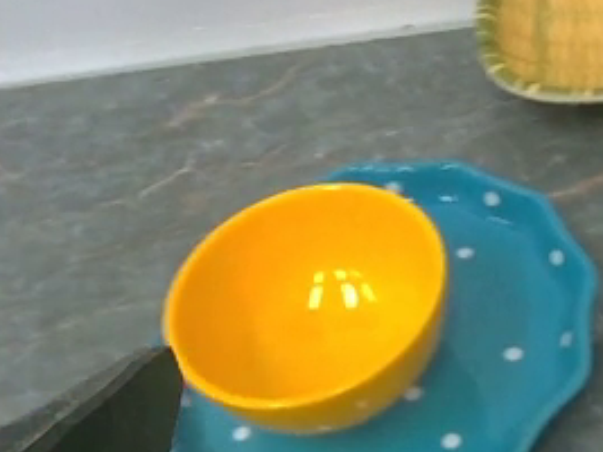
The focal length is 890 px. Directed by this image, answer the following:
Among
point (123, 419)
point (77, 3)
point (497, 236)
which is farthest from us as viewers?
point (77, 3)

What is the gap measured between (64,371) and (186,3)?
28.9 cm

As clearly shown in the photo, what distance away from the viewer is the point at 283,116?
21.52 inches

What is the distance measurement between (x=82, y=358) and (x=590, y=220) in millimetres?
258

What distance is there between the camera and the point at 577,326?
347 millimetres

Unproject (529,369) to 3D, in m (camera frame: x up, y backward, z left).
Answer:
(-0.059, -0.355, -0.094)

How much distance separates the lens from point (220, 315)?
1.217 feet

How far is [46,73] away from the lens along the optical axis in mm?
676

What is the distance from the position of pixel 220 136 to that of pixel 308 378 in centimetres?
23.0

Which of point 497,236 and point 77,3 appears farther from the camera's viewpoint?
point 77,3

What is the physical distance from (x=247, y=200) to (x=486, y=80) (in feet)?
0.513

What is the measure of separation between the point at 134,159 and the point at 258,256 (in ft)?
0.662

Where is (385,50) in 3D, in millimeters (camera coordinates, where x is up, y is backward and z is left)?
(111, -565, -54)

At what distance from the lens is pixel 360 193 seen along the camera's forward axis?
37.3 centimetres

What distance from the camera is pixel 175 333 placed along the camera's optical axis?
0.349 metres

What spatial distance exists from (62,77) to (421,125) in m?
0.287

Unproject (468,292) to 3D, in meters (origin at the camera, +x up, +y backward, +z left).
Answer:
(-0.030, -0.396, -0.076)

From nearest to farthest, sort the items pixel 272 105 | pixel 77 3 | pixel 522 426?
pixel 522 426, pixel 272 105, pixel 77 3

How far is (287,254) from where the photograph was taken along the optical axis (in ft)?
1.259

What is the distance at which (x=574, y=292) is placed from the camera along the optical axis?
14.35 inches

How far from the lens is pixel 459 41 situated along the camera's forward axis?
548 millimetres
